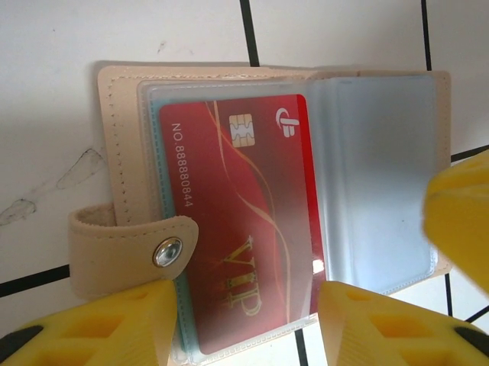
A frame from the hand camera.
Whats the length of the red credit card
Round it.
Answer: 9 cm.
